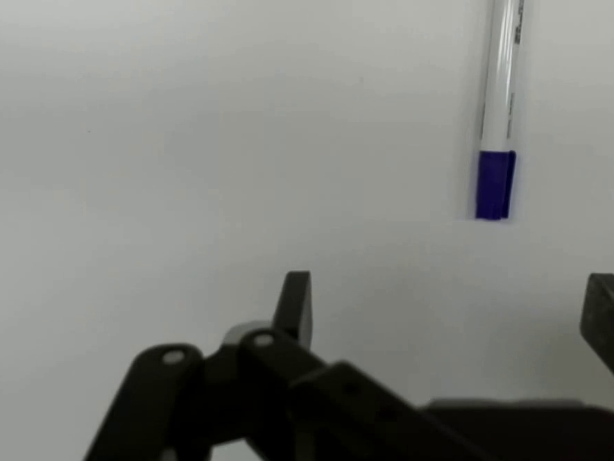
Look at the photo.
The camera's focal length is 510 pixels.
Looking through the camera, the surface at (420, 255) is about 29.6 cm away.
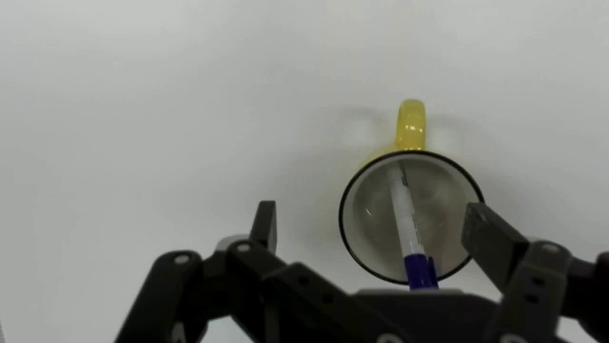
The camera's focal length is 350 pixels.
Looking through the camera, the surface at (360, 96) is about 30.8 cm away.
